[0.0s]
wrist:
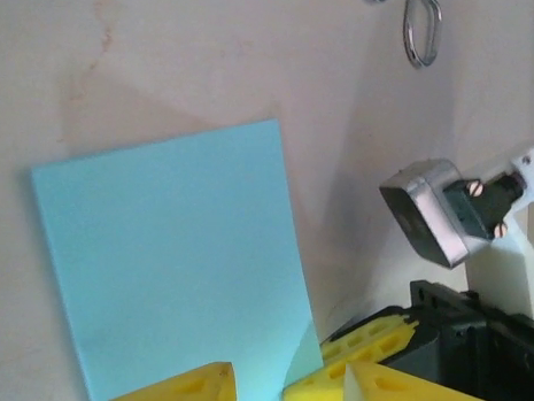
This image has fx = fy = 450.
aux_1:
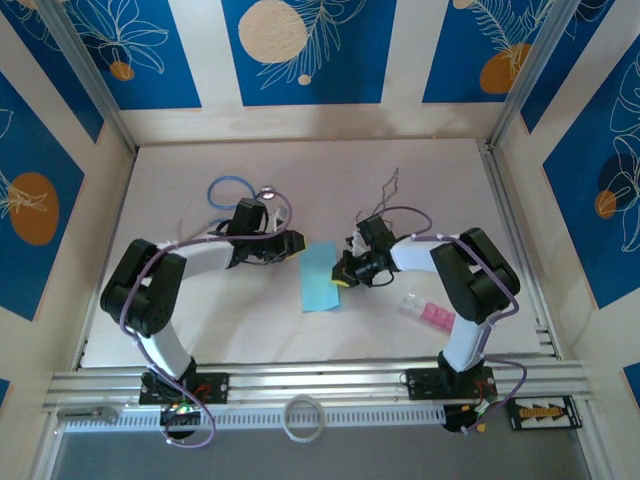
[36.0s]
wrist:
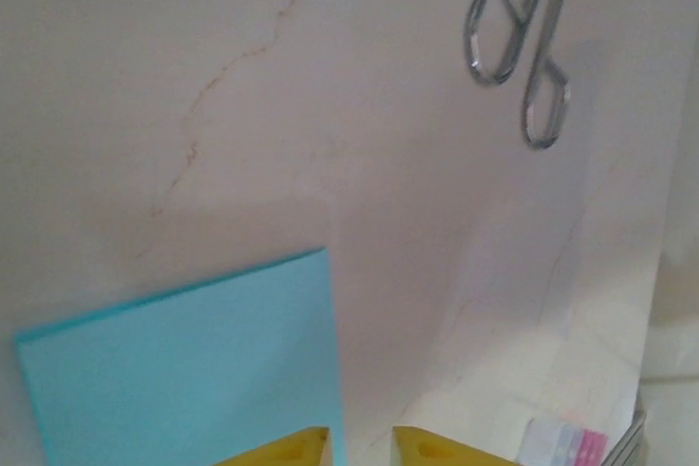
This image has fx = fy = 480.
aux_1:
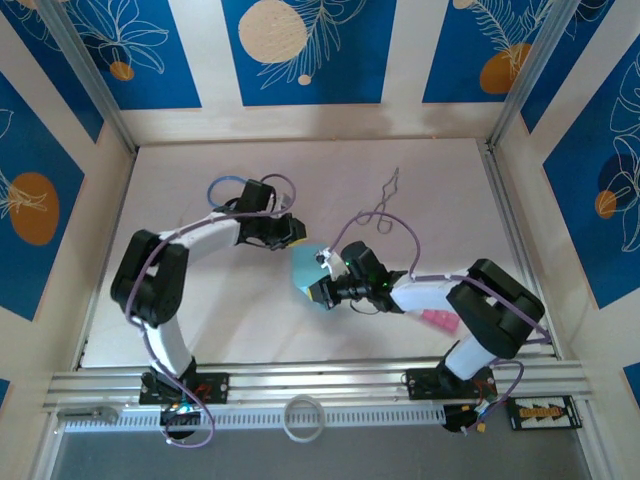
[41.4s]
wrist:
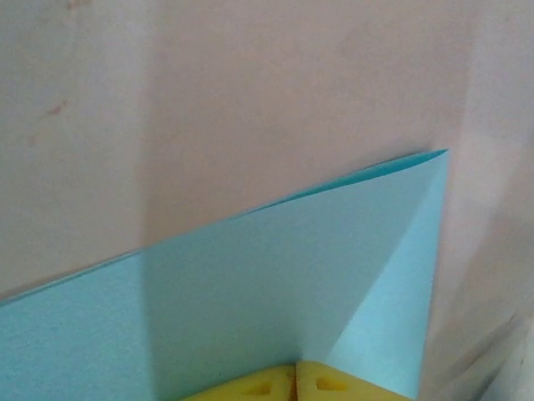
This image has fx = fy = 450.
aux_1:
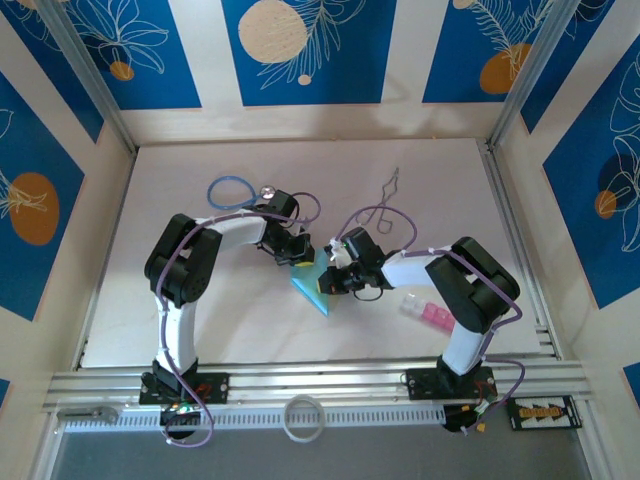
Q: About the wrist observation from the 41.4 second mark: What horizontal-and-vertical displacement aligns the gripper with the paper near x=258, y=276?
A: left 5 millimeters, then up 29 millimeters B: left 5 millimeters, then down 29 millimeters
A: A
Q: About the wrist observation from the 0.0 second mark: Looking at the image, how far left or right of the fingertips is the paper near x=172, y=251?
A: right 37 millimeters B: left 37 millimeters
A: B
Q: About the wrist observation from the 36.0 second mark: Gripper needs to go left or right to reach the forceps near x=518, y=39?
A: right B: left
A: A
